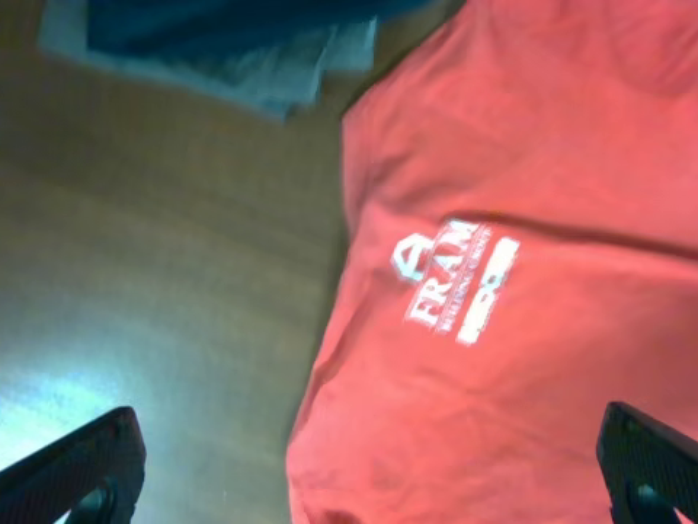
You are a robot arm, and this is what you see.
Measure how far the cloth at pixel <592, 182> is from the gripper's fingertips. -> about 387mm
